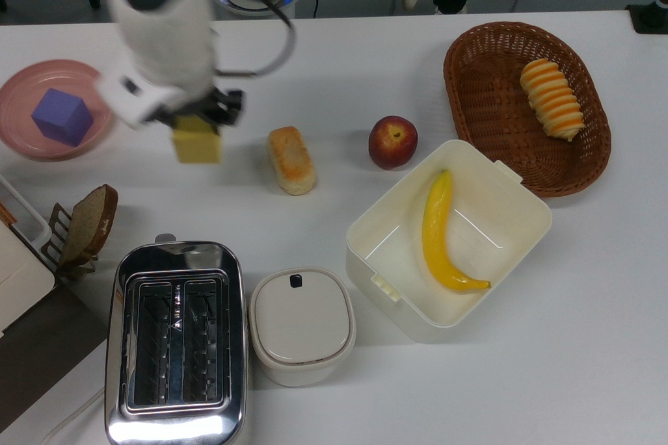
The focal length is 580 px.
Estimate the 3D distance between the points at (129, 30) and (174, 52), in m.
0.04
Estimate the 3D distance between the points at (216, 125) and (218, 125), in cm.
0.3
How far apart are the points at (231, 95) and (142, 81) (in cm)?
14.7
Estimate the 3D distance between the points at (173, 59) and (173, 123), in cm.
24.4
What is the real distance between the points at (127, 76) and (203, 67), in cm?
8.1
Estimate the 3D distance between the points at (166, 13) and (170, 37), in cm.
2.8
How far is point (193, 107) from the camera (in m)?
0.67
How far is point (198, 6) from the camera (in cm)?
49.7
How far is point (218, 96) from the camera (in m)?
0.71
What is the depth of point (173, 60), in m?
0.54
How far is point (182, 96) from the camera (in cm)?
61.0
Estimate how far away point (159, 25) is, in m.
0.49
